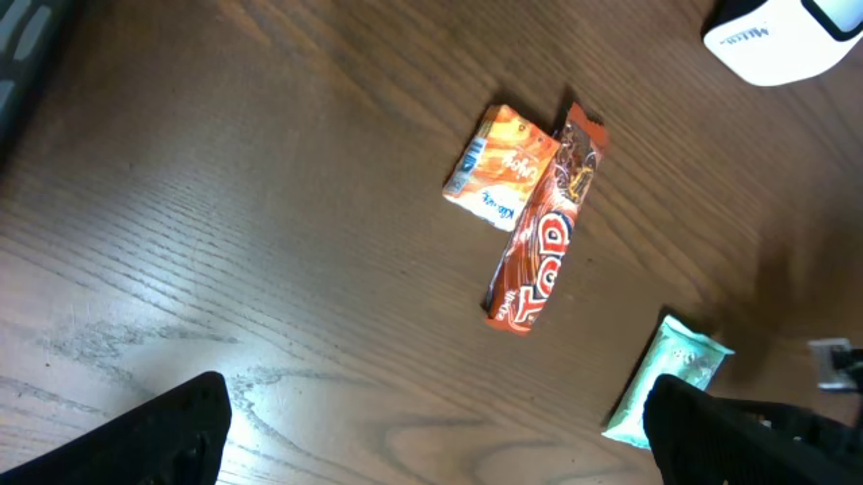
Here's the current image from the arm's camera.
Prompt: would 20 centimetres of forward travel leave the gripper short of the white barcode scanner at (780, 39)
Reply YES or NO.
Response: YES

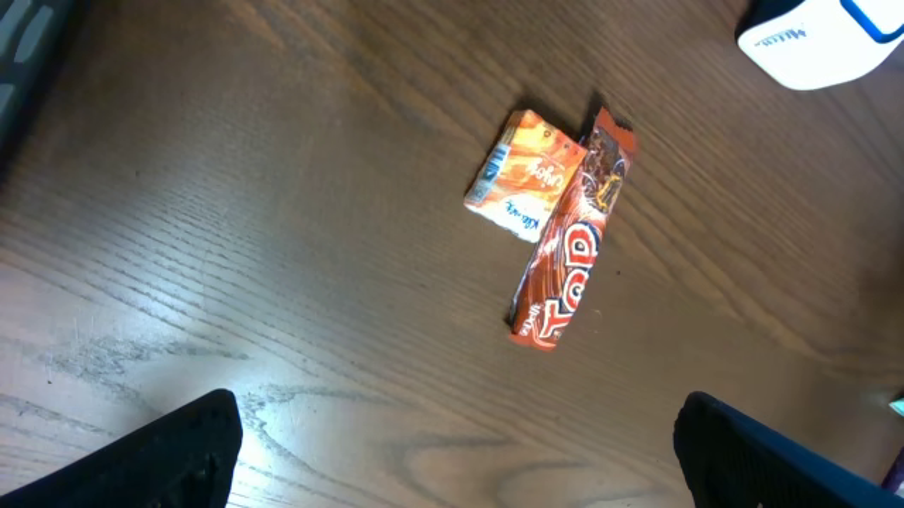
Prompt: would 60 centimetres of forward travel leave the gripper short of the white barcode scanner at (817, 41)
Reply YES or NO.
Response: NO

